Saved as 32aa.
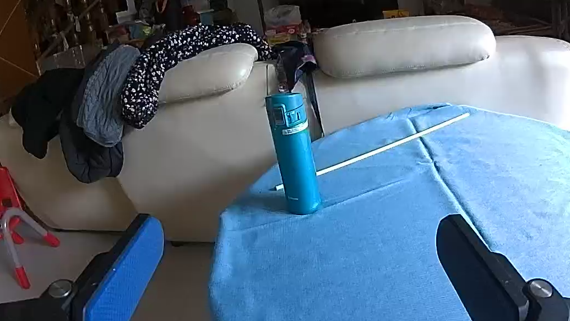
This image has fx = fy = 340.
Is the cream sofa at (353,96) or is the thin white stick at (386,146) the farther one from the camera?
the cream sofa
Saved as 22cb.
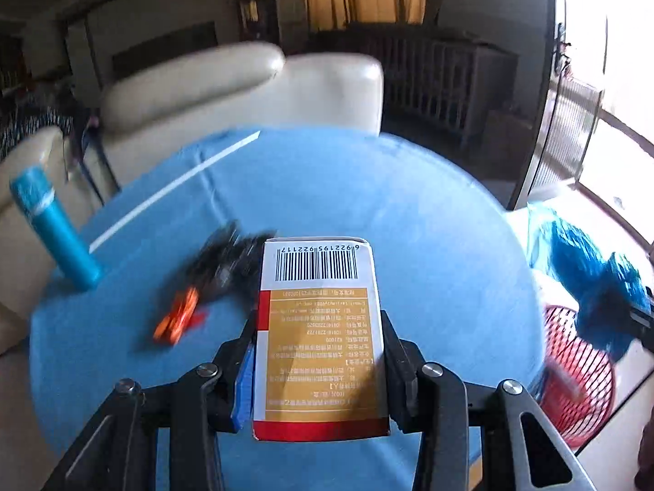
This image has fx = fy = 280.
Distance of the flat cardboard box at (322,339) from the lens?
about 9.5 cm
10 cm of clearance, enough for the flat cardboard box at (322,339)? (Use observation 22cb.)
yes
